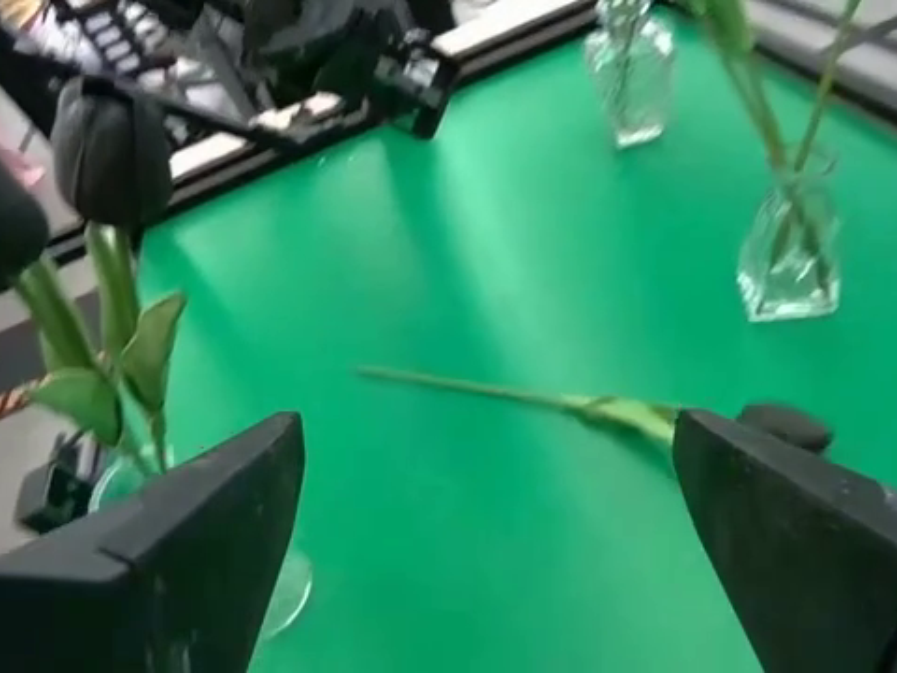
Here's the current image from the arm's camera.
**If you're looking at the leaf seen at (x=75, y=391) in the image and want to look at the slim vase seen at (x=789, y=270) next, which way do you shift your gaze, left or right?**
Right.

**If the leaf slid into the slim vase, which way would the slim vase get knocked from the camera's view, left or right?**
Right.

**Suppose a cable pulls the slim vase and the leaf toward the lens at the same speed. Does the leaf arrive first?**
Yes.

